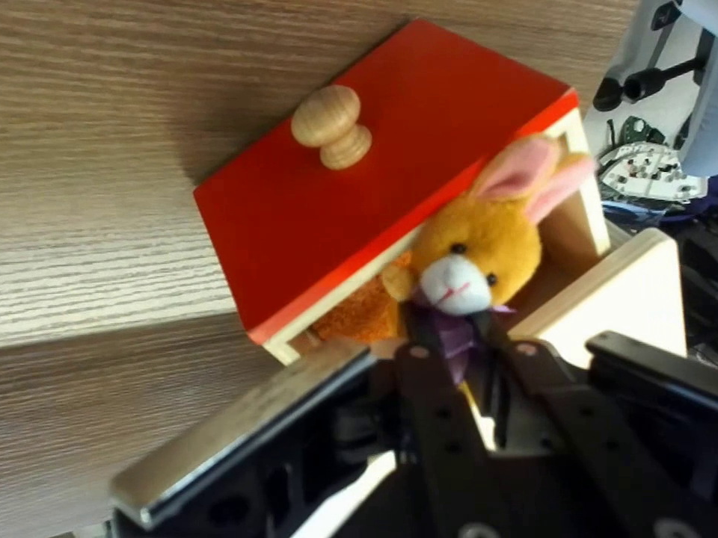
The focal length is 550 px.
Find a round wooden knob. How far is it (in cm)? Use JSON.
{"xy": [327, 129], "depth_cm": 17.9}
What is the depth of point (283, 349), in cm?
17.1
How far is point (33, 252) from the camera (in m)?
0.218
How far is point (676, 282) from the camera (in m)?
0.209
